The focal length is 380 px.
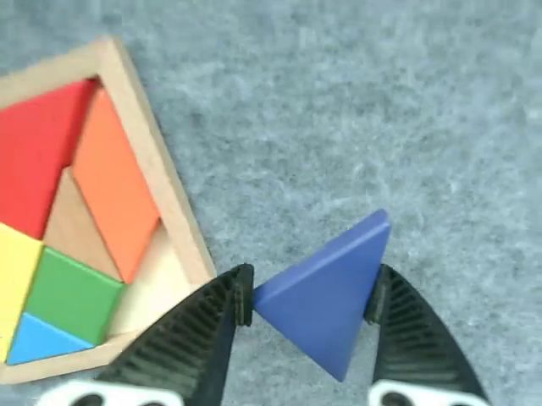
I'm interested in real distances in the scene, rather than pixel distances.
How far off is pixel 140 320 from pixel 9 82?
0.353 feet

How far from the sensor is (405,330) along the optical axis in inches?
3.73

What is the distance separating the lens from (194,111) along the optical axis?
0.474ft

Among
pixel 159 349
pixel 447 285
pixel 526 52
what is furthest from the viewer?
pixel 447 285

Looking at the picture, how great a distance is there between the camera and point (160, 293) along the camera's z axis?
0.541 feet

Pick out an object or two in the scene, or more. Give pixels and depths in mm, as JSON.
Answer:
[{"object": "dark blue triangle", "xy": [326, 292], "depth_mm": 116}]

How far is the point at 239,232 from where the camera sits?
15.6cm

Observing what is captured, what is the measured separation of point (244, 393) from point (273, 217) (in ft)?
0.285

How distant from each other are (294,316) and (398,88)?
0.086 meters

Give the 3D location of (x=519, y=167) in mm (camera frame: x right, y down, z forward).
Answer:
(86, -13, 138)

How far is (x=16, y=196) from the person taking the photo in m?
0.151

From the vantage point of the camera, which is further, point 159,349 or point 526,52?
point 526,52

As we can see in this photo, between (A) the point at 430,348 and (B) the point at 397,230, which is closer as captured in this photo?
(A) the point at 430,348

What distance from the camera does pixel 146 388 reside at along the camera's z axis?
0.075m

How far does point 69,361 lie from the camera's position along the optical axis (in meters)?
0.174

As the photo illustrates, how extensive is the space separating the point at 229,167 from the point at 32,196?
7.8cm

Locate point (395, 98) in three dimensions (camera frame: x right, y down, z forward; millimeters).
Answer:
(40, -37, 136)

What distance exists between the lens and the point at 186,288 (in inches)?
6.40
